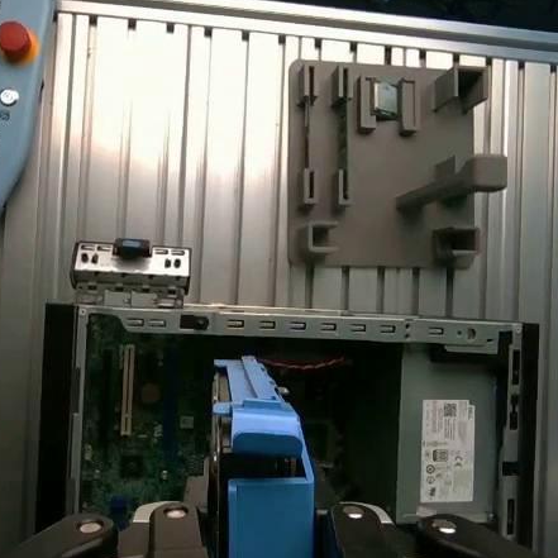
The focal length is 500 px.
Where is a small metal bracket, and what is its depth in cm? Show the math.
Location: (130, 262)
Edges: (71, 269), (190, 276)
Size in pixels = √((190 − 71)² + (276 − 269)²) = 119 px
Actual size ≈ 8.8 cm
Depth = focal length × actual size / size in pixels = 500 × 8.8 / 119 = 37.0 cm
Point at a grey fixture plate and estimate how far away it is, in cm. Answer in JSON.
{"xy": [381, 160], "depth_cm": 53.4}
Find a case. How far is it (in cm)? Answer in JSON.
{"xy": [61, 405], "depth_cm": 33.2}
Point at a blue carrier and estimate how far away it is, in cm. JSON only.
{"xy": [254, 462], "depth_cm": 11.7}
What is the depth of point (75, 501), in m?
0.337
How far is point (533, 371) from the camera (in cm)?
37.4
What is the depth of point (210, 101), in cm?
52.2
